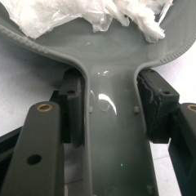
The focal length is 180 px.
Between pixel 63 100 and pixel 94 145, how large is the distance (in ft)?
0.079

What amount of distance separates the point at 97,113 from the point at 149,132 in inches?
1.01

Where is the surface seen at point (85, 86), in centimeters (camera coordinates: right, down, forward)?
(-0.6, -0.6, 8.9)

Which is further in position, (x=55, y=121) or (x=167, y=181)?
(x=167, y=181)

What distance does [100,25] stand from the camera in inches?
4.53

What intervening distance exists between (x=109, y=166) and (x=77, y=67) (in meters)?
0.050

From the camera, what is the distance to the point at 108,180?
0.073m

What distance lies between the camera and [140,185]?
0.073 metres

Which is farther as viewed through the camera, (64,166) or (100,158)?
(64,166)

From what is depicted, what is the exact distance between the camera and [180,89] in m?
0.138

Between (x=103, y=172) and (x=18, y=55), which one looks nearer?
(x=103, y=172)

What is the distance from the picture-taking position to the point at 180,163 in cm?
7.1

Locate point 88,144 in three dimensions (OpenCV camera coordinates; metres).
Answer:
(-0.004, 0.021, 0.078)

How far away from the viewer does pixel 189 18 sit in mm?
124

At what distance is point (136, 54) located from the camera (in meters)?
0.118

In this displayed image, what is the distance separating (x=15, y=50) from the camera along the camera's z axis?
0.110 metres

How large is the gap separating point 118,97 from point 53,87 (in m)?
0.043
